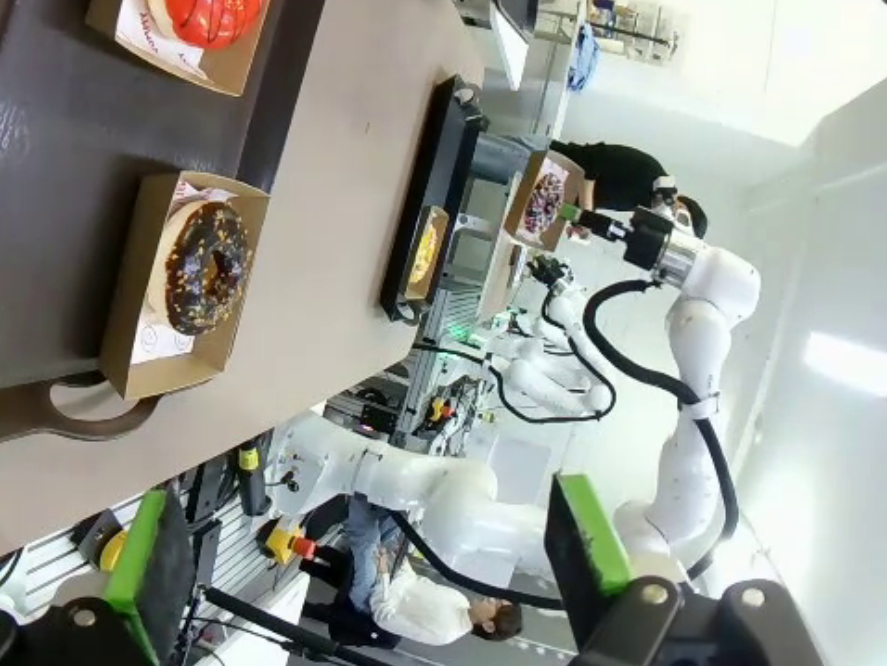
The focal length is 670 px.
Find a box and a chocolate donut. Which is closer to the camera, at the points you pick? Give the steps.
Box: at (203, 362), depth ≈ 49.8 cm
Chocolate donut: at (210, 253), depth ≈ 44.3 cm
Compare the depths: 44.3 < 49.8
Closer: chocolate donut
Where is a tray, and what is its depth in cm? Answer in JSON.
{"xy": [78, 121], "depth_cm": 33.3}
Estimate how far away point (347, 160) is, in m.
0.720
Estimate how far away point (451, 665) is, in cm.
347.4
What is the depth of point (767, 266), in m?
4.146
